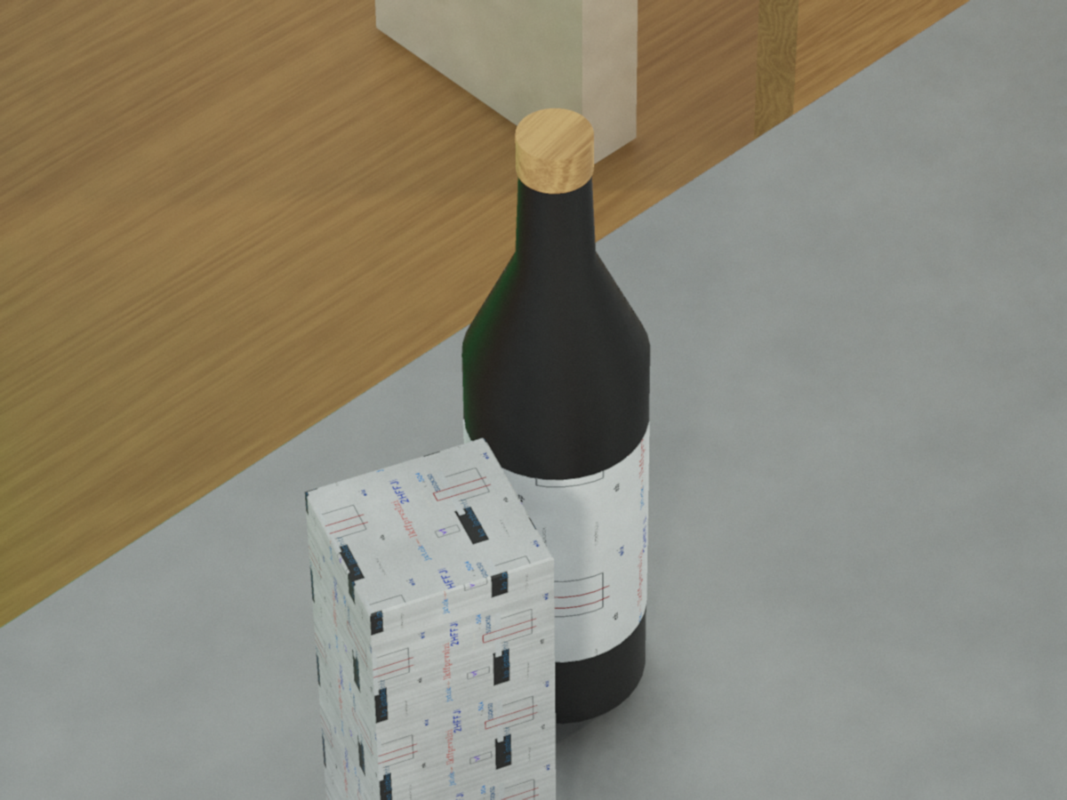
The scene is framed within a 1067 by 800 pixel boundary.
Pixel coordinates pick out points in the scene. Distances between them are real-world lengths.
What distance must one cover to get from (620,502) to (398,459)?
219 millimetres

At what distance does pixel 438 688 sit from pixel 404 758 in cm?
3.8

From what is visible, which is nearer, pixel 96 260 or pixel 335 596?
pixel 335 596

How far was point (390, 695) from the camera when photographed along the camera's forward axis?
5.032 ft

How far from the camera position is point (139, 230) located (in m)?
3.205

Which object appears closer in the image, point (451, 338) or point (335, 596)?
point (335, 596)

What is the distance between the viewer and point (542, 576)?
152.2 cm

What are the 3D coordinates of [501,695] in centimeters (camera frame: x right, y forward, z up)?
(-1.2, 156.0, -11.5)

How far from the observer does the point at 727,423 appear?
1.845 meters

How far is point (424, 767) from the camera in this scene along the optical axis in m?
1.571

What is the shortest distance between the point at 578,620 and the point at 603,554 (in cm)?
3.7

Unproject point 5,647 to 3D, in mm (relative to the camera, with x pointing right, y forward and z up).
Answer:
(-230, 1751, -108)

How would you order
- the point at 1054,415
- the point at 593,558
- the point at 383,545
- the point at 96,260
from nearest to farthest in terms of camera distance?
1. the point at 383,545
2. the point at 593,558
3. the point at 1054,415
4. the point at 96,260

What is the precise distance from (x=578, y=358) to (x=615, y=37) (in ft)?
5.323

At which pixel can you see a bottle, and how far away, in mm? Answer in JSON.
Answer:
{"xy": [569, 413], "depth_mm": 1586}

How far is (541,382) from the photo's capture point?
5.189 ft

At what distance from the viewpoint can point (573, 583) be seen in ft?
5.432

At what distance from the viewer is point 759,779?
1695 mm
